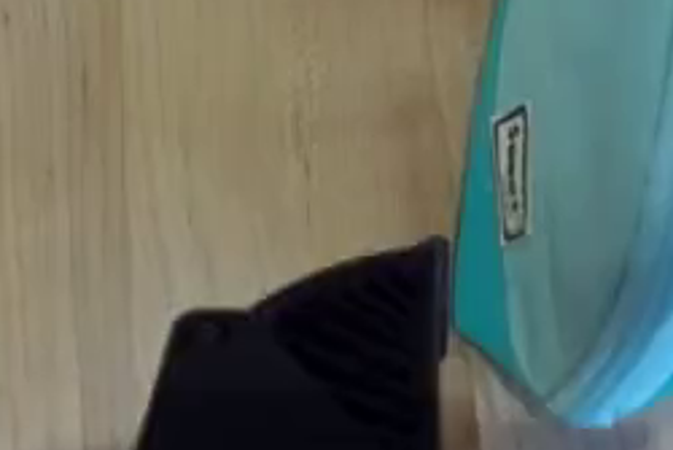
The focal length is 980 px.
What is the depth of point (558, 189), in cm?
22.5
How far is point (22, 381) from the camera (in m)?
0.265
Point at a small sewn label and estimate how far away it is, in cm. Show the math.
Position in the image: (510, 130)
Endpoints: (511, 111), (511, 241)
Size in pixels = 241 - 111 = 130 px
Real size ~ 3.3 cm
Distance = focal length * real size / size in pixels = 980 * 3.3 / 130 = 24.9 cm
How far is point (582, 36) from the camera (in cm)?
22.5
